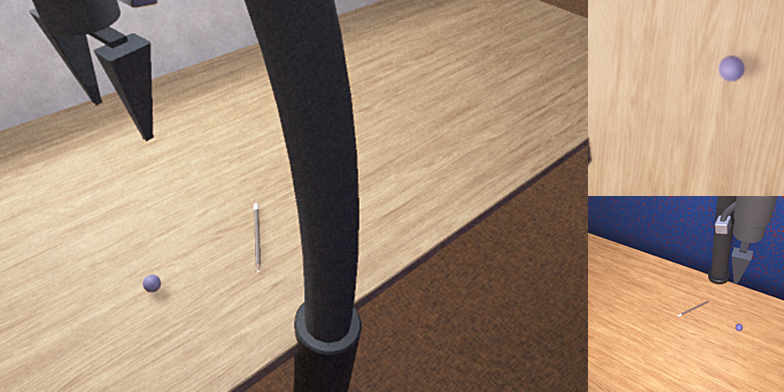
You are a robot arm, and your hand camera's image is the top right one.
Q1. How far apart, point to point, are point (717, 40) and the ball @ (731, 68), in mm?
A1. 37 millimetres

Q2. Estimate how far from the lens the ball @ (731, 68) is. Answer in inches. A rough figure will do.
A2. 14 inches

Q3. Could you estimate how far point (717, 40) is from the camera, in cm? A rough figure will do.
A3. 39 centimetres

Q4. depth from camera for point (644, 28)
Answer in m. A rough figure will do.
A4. 0.39 metres

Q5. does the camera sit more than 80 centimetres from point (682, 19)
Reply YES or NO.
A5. NO

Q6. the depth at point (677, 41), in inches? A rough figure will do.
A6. 15 inches

